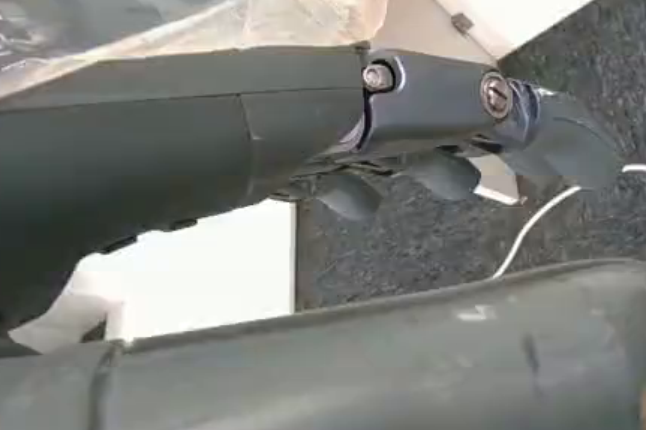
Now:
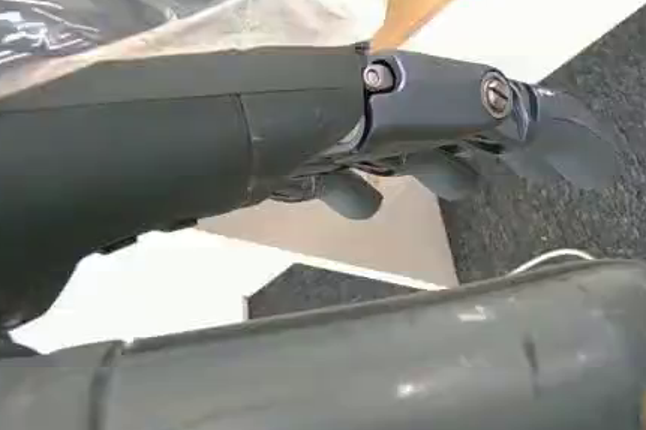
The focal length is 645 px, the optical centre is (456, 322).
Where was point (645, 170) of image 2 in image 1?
out of view
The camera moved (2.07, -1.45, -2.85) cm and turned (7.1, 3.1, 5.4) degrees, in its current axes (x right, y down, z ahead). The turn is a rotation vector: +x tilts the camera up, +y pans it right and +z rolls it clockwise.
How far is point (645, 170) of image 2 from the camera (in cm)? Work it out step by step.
Same point in image 1: out of view, so can't triangulate
Estimated depth ≈ 78.0 cm
